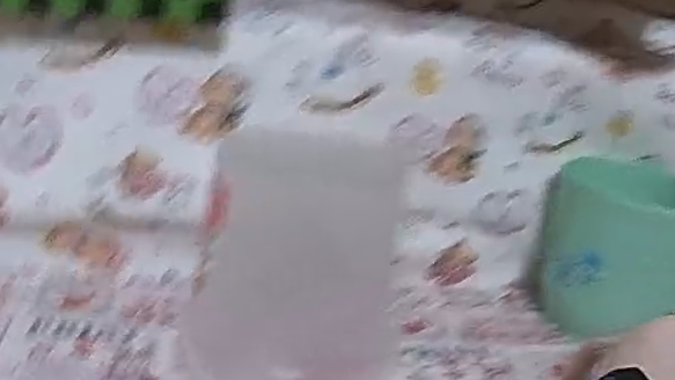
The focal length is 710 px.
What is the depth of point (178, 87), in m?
0.340
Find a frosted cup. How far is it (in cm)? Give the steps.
Location: (296, 271)
Endpoints: (203, 256), (396, 269)
Apparent size = sqrt((396 - 203)^2 + (269 - 256)^2) = 193 px
Actual size ≈ 7.8 cm
Depth = focal length * actual size / apparent size = 710 * 7.8 / 193 = 28.7 cm
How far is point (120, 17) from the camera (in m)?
0.311
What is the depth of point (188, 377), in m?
0.300
